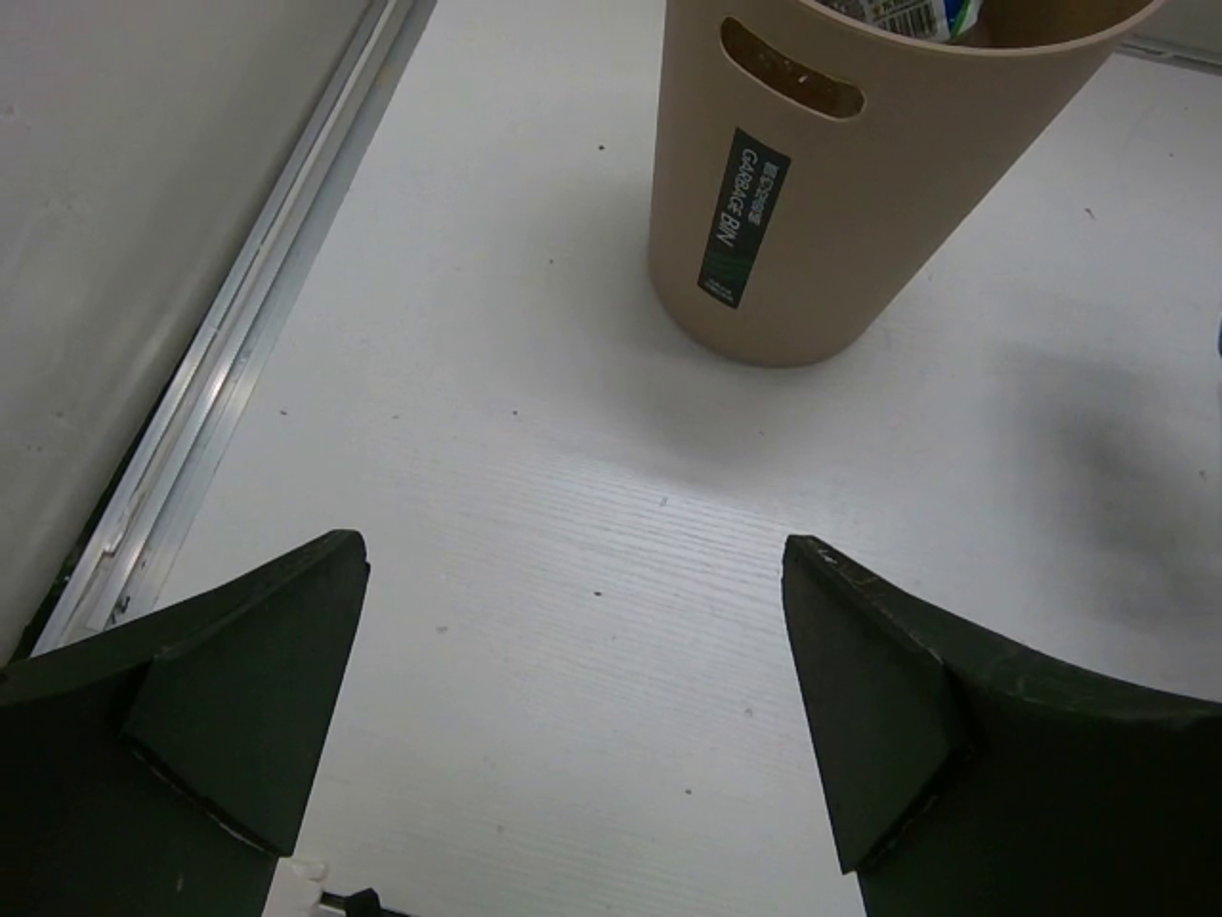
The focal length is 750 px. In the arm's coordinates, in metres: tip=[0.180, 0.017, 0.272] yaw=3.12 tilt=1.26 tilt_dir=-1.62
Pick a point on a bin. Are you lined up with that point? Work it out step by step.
Bin: at (829, 144)
Where the gripper would land if lowered vertically: (549, 682)
Offset right in the picture ≈ 0.100 m
Offset up in the picture ≈ 0.183 m
Picture right, in the arm's axes = (cos(yaw), sin(yaw)) = (cos(3.12), sin(3.12)) = (-1.000, 0.022)
Picture up, in the arm's axes = (-sin(yaw), cos(yaw)) = (-0.022, -1.000)
Move = offset right · picture right + offset up · picture up = 0.100 · (-1.000, 0.022) + 0.183 · (-0.022, -1.000) = (-0.104, -0.181) m
Goal = tip + move = (0.180, 0.017) + (-0.104, -0.181) = (0.076, -0.164) m
Distance to move = √((-0.104)² + (-0.181)²) = 0.209 m
Lined up (within 0.02 m)? 0.209 ≥ 0.02, so no
